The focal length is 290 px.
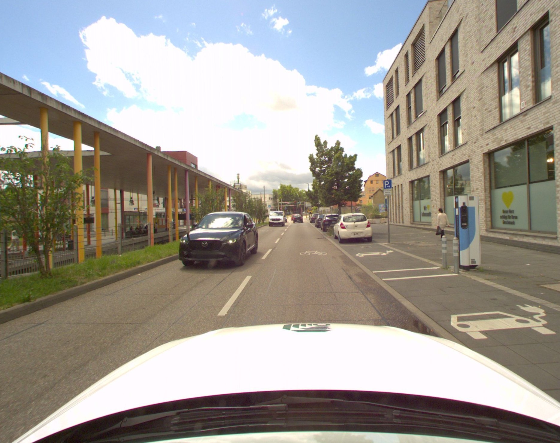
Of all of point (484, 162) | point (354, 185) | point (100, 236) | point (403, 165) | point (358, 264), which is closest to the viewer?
point (358, 264)

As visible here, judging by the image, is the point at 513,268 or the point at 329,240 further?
the point at 329,240

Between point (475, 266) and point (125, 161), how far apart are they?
21649mm

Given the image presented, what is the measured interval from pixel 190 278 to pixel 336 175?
1354cm

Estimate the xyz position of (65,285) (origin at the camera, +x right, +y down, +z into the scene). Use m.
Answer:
(-4.20, 1.24, 6.16)

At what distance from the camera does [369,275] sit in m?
7.18

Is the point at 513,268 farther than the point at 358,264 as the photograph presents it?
No

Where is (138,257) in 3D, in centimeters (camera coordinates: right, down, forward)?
(-429, 106, 937)

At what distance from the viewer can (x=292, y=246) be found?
14.1 metres

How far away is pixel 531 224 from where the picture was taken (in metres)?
9.24

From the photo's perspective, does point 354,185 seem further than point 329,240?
Yes

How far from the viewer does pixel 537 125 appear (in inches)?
330

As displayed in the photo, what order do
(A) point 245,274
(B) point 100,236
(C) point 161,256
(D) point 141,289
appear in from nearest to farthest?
(D) point 141,289, (A) point 245,274, (C) point 161,256, (B) point 100,236

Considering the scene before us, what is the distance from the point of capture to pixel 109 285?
6.86 m

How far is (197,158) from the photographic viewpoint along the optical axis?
240 feet

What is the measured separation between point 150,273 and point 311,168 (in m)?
14.2

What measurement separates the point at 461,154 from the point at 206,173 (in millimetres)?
22074

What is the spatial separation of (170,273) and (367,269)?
17.4ft

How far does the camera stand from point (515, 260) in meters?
7.48

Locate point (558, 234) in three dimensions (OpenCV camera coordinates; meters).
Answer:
(8.06, 0.37, 7.79)

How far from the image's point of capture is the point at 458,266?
672 centimetres

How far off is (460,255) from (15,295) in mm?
8961

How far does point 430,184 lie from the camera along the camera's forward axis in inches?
714
